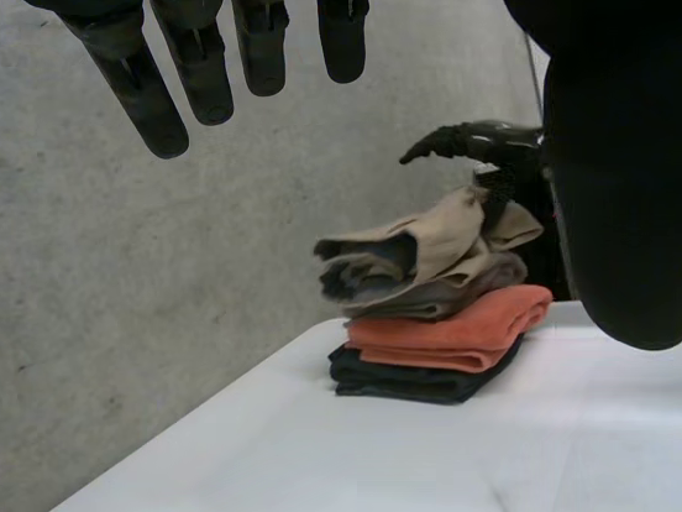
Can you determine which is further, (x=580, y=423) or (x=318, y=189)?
(x=318, y=189)

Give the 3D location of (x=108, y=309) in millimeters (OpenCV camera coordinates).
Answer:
(-313, 73, 660)

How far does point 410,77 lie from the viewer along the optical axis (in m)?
1.418

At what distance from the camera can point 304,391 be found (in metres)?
0.675

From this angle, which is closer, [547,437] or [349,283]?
[547,437]

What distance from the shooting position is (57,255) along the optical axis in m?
0.619

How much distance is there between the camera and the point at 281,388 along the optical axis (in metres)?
0.713

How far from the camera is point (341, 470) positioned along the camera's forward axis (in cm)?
46.9

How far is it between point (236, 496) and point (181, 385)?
29.1 centimetres

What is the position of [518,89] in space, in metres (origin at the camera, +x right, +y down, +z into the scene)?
(0.842, -0.789, 2.279)

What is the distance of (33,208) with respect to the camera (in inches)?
23.81

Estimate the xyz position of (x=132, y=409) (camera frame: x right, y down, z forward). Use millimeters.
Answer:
(-286, 212, 671)

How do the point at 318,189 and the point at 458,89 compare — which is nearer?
the point at 318,189

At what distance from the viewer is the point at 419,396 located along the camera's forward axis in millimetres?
548

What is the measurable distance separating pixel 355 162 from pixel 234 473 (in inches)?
31.24

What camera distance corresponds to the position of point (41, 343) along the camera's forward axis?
0.593m

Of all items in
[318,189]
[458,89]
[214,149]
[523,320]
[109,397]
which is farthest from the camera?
[458,89]

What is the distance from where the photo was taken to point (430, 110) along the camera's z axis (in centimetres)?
150.0

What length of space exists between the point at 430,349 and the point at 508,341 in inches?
3.39

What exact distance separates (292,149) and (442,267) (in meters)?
0.556

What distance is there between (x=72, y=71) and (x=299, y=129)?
445 millimetres

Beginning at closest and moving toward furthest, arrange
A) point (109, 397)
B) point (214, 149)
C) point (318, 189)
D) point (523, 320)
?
point (523, 320) < point (109, 397) < point (214, 149) < point (318, 189)

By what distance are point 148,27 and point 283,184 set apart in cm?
34.3
